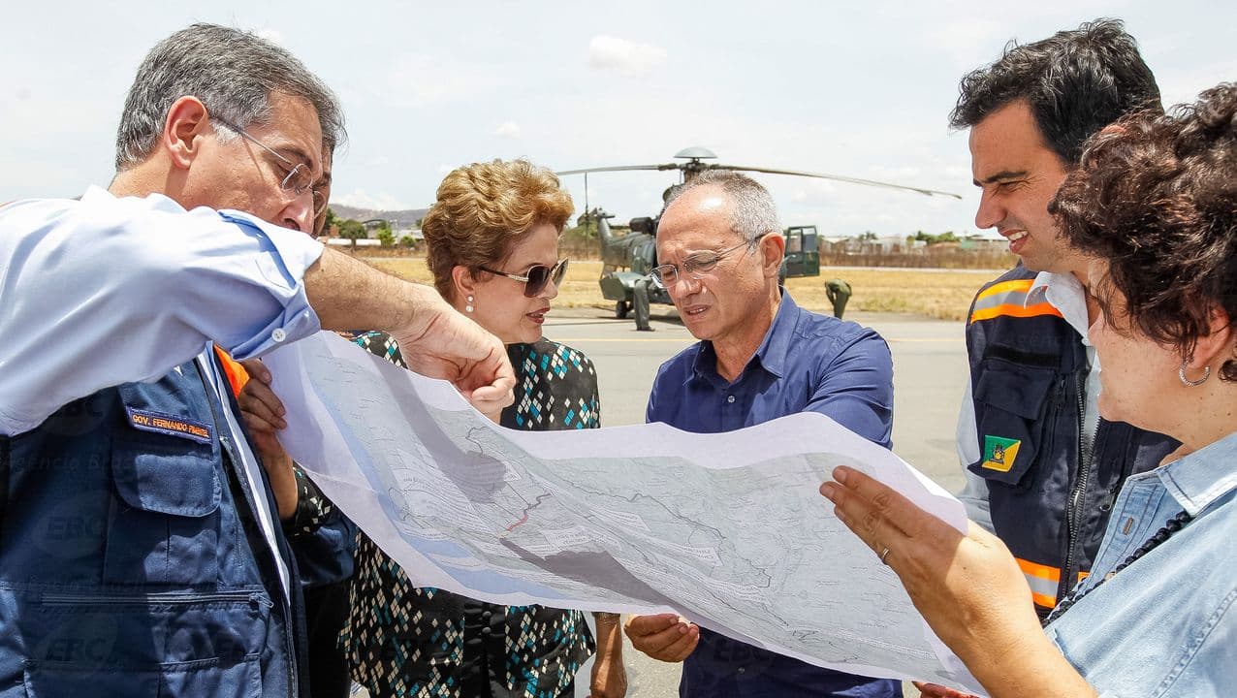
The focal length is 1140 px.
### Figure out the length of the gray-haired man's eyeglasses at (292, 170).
about 0.14 metres

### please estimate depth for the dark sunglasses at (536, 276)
about 1.46 metres

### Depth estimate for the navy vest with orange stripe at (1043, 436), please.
about 1.25 metres

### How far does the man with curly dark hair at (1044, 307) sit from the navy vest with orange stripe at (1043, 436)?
about 0.15 metres

